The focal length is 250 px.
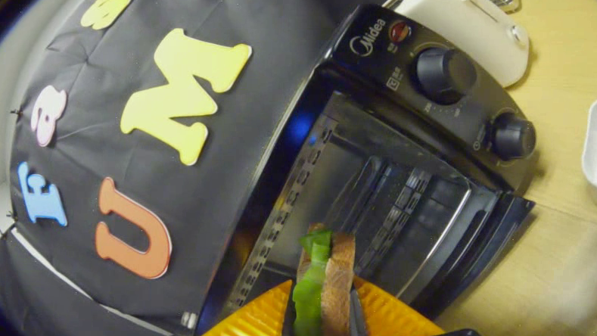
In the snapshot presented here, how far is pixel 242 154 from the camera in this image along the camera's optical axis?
498mm

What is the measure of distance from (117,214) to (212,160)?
0.346 meters

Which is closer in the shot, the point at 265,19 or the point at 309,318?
the point at 309,318

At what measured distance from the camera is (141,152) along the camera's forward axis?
0.507 m

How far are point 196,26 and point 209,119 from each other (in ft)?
0.927

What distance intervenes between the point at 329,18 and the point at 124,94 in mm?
547

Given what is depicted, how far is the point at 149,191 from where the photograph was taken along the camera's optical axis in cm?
51.3

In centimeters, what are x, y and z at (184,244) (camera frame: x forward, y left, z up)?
(51.7, 28.1, -20.6)

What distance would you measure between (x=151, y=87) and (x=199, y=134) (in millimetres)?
208

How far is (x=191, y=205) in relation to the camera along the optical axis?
20.24 inches

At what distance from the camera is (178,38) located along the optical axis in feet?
1.515

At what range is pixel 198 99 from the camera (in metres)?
0.486

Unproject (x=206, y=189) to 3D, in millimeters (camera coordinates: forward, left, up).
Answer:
(515, 208, -52)

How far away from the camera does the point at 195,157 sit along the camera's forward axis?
51.1cm

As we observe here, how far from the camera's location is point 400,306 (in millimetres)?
90

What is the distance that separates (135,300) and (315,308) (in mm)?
706

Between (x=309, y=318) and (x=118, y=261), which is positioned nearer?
(x=309, y=318)

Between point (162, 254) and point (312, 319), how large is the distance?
581 millimetres

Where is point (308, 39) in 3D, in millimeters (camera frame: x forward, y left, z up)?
(450, -17, 311)

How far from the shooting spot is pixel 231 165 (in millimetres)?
507

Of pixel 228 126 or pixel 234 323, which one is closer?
pixel 234 323
